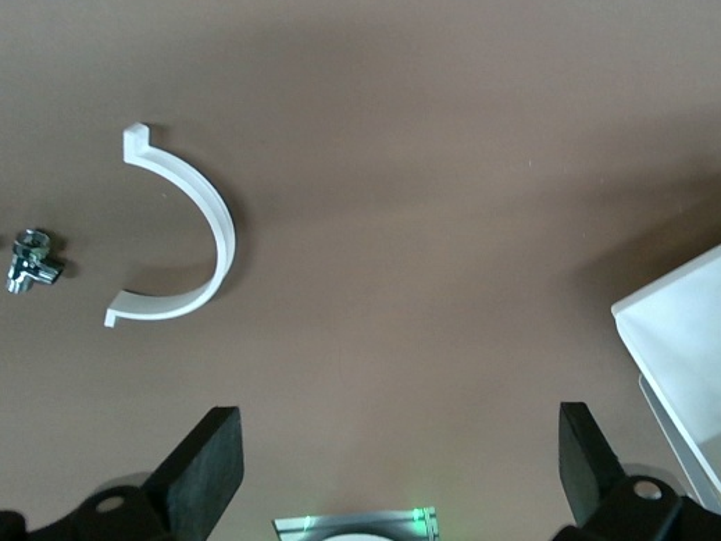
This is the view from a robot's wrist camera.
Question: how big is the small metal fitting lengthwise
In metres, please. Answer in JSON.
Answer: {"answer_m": 0.046}

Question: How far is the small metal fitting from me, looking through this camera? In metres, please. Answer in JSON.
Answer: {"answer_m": 0.456}

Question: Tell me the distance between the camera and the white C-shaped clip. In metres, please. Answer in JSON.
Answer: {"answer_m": 0.451}

